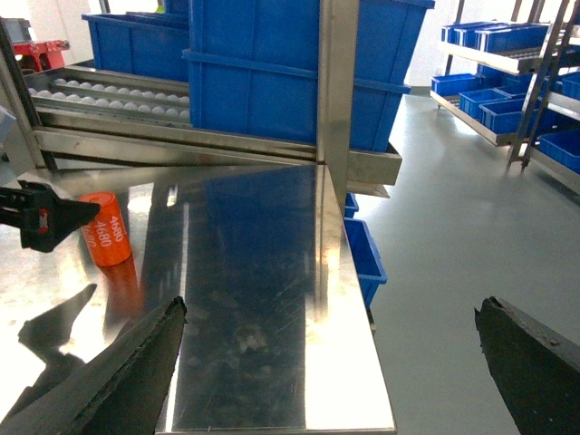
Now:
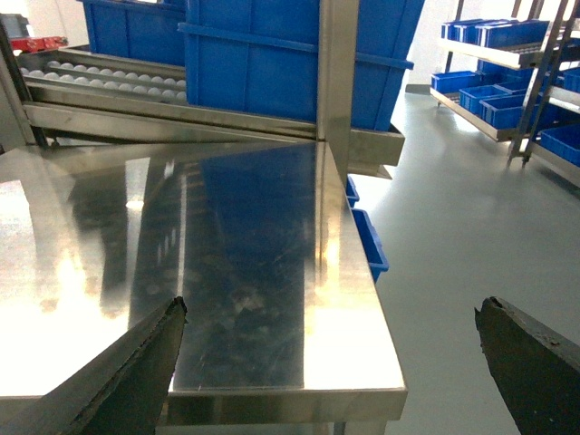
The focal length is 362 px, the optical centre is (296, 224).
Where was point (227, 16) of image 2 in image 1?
[229, 44]
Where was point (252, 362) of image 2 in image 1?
[256, 402]
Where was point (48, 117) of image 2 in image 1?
[57, 142]
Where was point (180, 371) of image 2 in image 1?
[191, 411]
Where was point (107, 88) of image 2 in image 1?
[112, 107]
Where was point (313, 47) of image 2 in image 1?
[313, 73]
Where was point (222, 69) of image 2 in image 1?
[225, 93]
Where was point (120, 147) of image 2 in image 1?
[126, 169]
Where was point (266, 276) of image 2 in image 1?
[269, 313]
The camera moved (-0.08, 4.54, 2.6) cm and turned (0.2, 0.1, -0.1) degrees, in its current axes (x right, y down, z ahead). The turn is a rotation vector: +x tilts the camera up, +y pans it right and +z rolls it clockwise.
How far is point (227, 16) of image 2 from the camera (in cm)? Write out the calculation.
Match in image 1: (229, 44)
Lens distortion: small
Corrected for the turn = (229, 44) rotated by (-0.2, -0.1, 0.1) degrees = (229, 45)
Disparity in y = 45 - 16 = 29 px
Pixels from centre = 45 - 224 = -179 px
Depth = (focal length * move down - pixels from centre * move ahead) / disparity = (362 * 4.54 - (-179) * 2.6) / 29 = (1643.48 - (-465.4)) / 29 = 2108.88 / 29 = 72.7 cm
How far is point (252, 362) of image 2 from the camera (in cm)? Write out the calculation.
Match in image 1: (256, 402)
Lens distortion: small
Corrected for the turn = (256, 402) rotated by (-0.2, -0.1, 0.1) degrees = (255, 404)
Disparity in y = 404 - 362 = 42 px
Pixels from centre = 404 - 224 = 180 px
Depth = (focal length * move down - pixels from centre * move ahead) / disparity = (362 * 4.54 - 180 * 2.6) / 42 = (1643.48 - 468) / 42 = 1175.48 / 42 = 28.0 cm
